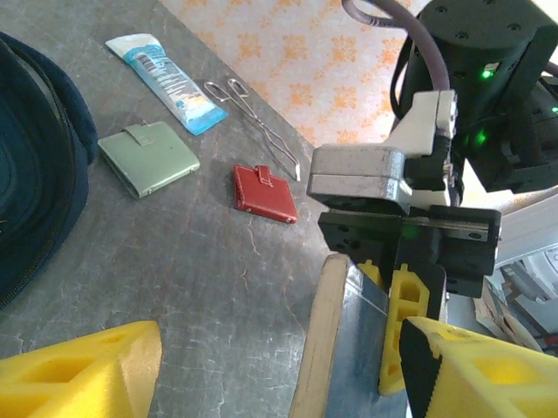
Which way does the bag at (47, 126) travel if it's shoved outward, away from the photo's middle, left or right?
left
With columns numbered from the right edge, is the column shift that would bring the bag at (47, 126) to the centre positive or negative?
negative
